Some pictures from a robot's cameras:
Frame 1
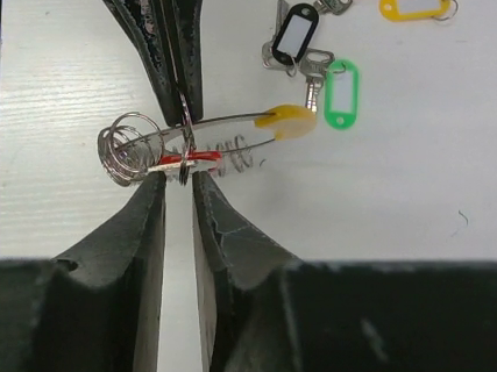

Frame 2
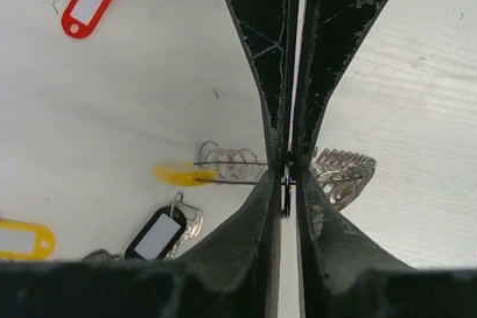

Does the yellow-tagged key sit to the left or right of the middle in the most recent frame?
Left
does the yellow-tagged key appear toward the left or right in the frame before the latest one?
Right
